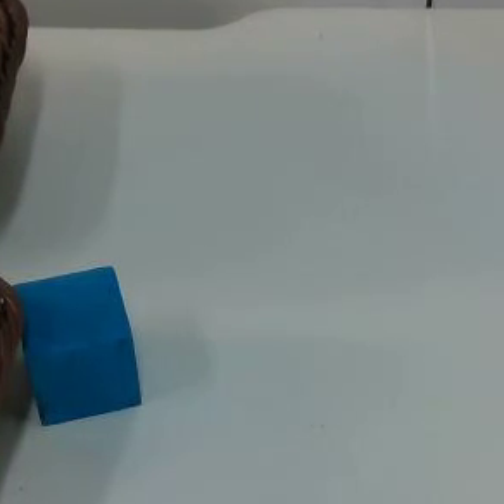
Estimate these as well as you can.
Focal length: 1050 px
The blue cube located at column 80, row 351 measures 5 centimeters across.
